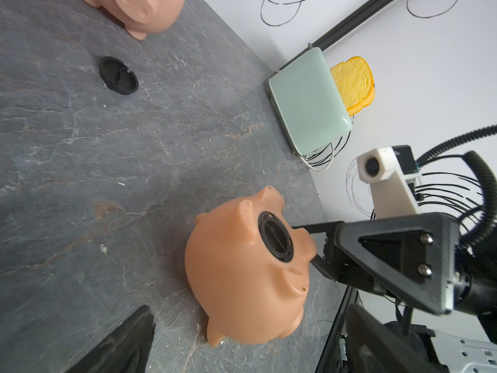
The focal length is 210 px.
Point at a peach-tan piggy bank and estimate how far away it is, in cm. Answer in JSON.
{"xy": [247, 255], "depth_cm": 14.0}
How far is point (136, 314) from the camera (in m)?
0.083
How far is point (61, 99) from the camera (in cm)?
16.5
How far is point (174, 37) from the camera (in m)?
0.319
